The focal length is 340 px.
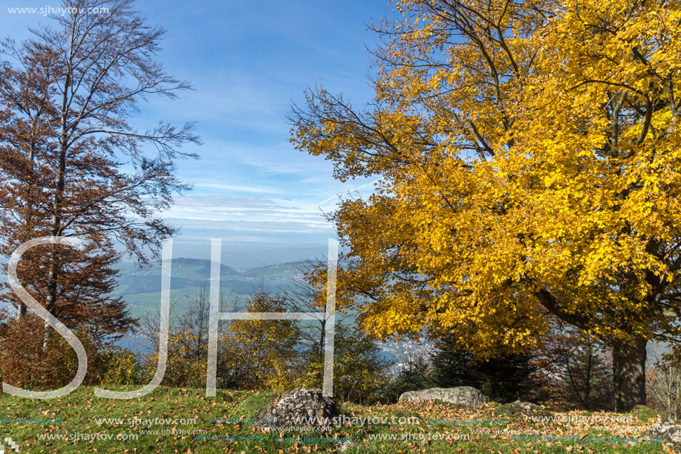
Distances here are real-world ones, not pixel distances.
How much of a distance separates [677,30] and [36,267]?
17.7 m

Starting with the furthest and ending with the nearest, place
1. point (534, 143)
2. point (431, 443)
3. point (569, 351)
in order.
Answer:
point (569, 351)
point (534, 143)
point (431, 443)

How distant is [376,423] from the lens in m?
6.69

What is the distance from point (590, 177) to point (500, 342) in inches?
240

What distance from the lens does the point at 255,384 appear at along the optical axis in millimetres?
14266

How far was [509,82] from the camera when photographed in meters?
9.66

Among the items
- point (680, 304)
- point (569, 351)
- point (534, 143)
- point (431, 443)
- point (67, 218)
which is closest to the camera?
point (431, 443)

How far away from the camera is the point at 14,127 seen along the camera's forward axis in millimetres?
11781

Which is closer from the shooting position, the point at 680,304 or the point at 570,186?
the point at 570,186

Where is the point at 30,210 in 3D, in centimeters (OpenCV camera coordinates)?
(-1042, -55, 1147)

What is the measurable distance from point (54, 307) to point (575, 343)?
2125cm

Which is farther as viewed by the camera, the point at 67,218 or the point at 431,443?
the point at 67,218

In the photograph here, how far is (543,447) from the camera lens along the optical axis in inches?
225

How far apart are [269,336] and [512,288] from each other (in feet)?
31.7

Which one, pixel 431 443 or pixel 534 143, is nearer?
pixel 431 443

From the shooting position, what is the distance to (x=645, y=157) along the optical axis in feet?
21.4

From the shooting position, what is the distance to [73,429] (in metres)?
6.14

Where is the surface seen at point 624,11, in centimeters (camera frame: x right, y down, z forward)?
(613, -465, 737)

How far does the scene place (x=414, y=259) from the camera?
8.75 metres

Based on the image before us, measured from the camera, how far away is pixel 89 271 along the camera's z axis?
13.1 m

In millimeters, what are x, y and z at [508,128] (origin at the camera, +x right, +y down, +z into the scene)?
(4554, -2680, 9250)

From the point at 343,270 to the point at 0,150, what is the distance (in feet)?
38.6

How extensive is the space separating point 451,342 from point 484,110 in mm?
9442
